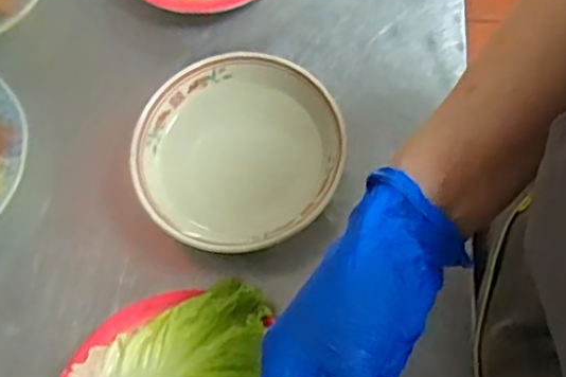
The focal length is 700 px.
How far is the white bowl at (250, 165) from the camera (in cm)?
51.9
